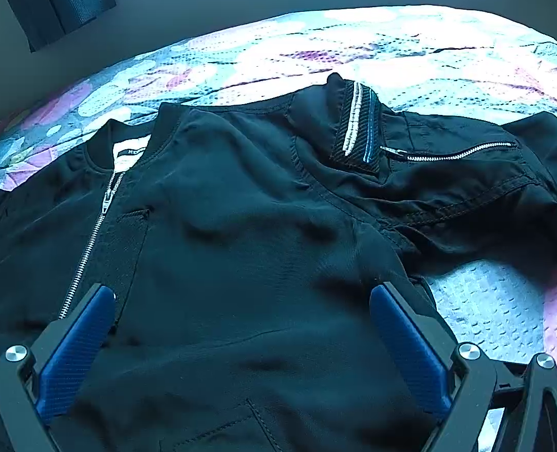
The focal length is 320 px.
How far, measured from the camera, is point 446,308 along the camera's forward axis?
149mm

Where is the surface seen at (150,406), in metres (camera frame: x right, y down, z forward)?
(-0.056, 0.086, 0.120)

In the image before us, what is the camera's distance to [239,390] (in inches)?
4.92

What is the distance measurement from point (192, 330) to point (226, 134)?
7.32 inches

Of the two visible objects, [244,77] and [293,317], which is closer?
[293,317]

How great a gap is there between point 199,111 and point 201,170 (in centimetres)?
10.6

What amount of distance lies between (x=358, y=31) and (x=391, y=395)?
478 mm

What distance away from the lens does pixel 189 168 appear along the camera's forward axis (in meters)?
0.263

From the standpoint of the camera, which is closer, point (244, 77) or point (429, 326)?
point (429, 326)

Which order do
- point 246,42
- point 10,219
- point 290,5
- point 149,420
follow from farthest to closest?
point 290,5
point 246,42
point 10,219
point 149,420

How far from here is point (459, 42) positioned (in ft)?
1.170

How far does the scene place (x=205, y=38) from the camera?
0.530 metres

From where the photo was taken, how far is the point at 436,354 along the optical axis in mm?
76

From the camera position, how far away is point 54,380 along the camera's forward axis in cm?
6.1

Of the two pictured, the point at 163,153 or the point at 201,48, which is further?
the point at 201,48

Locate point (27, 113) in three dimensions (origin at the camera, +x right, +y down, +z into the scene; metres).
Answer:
(-0.655, -0.287, 0.591)

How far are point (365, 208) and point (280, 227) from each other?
5.3 cm

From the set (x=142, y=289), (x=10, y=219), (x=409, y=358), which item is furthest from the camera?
(x=10, y=219)

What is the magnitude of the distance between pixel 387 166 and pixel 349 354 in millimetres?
131

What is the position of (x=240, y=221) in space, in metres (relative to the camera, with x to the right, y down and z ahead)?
(-0.025, -0.003, 0.209)

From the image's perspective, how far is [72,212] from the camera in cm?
26.5

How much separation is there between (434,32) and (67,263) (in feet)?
1.869

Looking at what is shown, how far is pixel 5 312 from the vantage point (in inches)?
7.36
